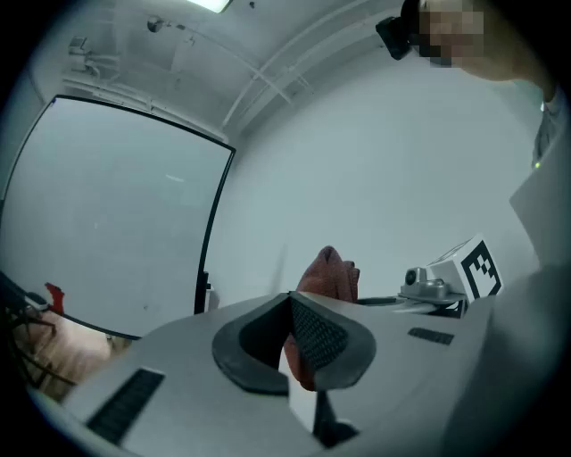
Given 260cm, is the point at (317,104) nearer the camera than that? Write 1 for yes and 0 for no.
1
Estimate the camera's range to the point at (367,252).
54.9cm
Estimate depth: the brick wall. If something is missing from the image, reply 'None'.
None
